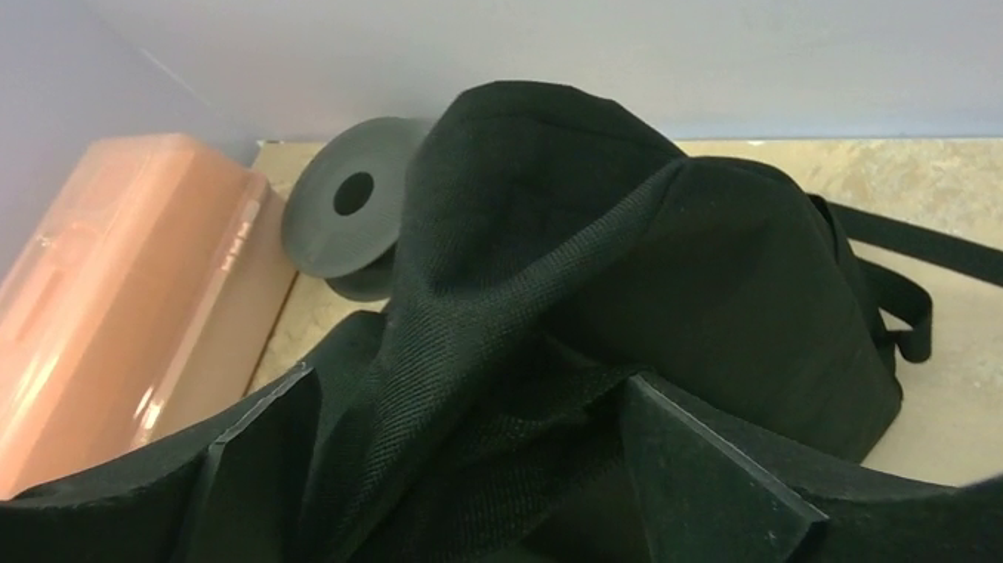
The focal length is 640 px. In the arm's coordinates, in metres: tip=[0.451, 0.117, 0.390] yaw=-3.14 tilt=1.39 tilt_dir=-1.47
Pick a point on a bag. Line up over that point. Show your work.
Bag: at (669, 268)
Where the gripper would land: (468, 374)
Offset right in the image ~ 0.046 m
Offset up in the image ~ 0.022 m
Image right, in the arm's axes = (cos(yaw), sin(yaw)) = (cos(-3.14), sin(-3.14)) = (-1.000, -0.002)
Image up, in the arm's axes = (-sin(yaw), cos(yaw)) = (0.002, -1.000)
Move = offset right * image right + offset up * image up = 0.046 * (-1.000, -0.002) + 0.022 * (0.002, -1.000) = (-0.046, -0.022) m
Goal = tip + move = (0.451, 0.117) + (-0.046, -0.022) = (0.405, 0.095) m
Distance to move = sqrt((-0.046)**2 + (-0.022)**2) = 0.051 m
Lined up already (within 0.02 m)? 0.051 >= 0.02, so no
